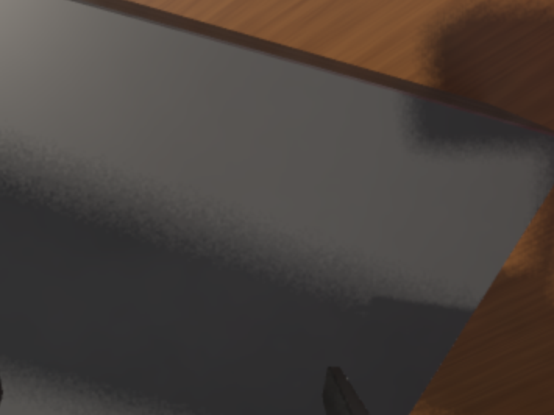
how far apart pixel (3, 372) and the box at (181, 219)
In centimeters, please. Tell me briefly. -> Looks like 10.5 cm.
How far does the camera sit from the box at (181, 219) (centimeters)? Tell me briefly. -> The box at (181, 219) sits about 18.3 cm away.
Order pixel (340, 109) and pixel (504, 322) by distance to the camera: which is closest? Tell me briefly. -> Pixel (340, 109), by the look of it.
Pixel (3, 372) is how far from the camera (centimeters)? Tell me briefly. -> It's 19.6 cm away.
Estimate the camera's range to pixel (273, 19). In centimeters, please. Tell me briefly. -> Close to 22.2 cm.
